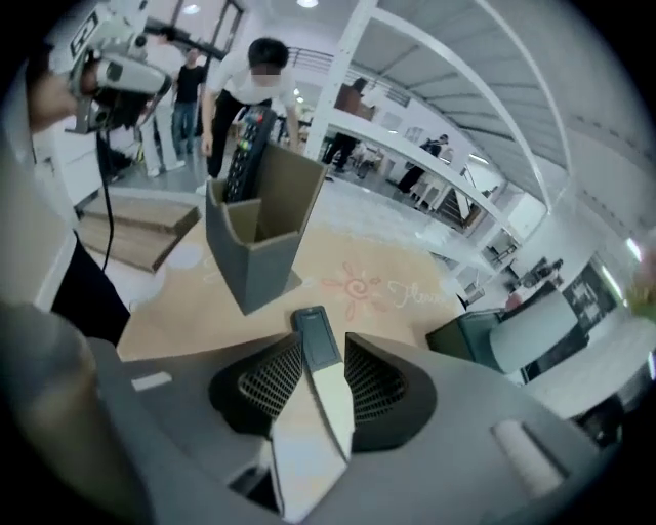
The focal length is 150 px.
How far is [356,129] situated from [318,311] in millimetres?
572

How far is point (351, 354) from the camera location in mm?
99

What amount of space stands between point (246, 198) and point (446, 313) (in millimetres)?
404

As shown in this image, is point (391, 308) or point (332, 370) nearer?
point (332, 370)

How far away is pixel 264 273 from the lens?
0.471 ft

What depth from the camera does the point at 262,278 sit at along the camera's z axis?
0.15 m

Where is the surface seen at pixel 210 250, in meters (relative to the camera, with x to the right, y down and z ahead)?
(-0.188, -0.012, 0.219)

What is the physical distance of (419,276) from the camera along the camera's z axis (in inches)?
13.05

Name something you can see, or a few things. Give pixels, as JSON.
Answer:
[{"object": "slim remote control", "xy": [305, 330]}]

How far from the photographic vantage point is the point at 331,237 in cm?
34.1

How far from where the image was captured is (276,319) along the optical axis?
0.18 metres

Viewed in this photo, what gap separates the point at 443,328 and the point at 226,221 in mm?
321

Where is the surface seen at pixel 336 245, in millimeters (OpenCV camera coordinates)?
(22, -26, 325)

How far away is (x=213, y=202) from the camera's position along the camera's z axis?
167 mm

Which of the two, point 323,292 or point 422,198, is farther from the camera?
point 422,198

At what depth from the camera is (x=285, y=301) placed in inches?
7.89

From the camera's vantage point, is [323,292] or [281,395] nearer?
[281,395]

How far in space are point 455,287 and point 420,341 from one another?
5.832 feet
